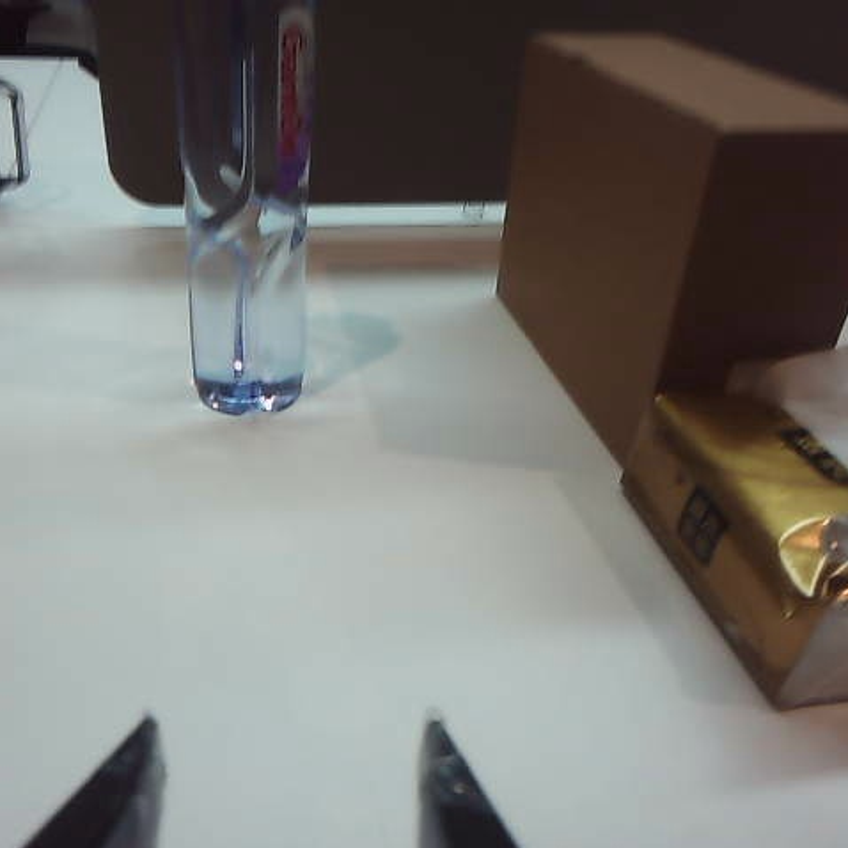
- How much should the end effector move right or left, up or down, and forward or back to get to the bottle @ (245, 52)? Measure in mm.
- 47 millimetres to the left, 52 millimetres up and 316 millimetres forward to reach the bottle @ (245, 52).
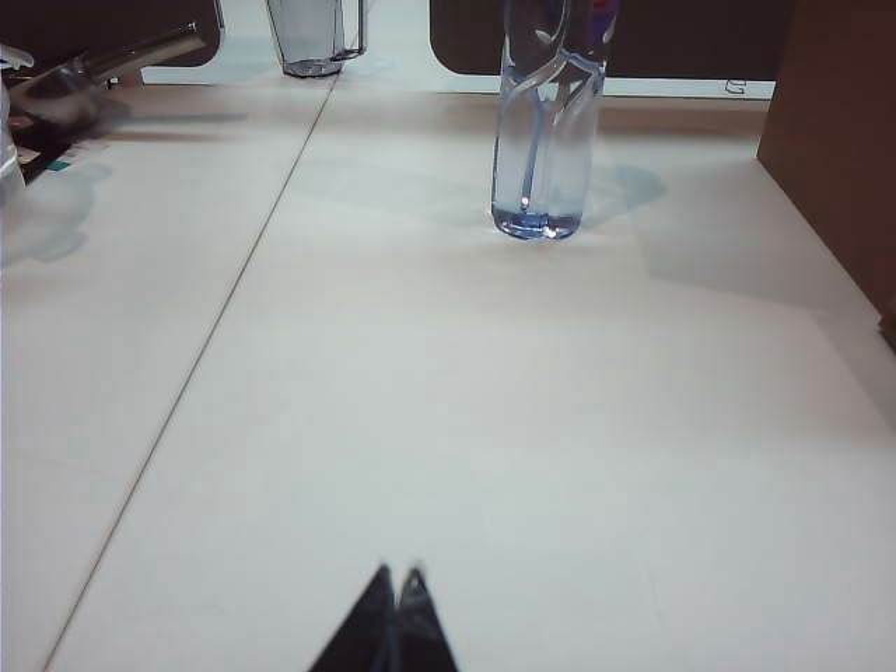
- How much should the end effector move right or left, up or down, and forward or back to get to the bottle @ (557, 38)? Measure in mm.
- 59 millimetres to the right, 54 millimetres up and 318 millimetres forward to reach the bottle @ (557, 38).
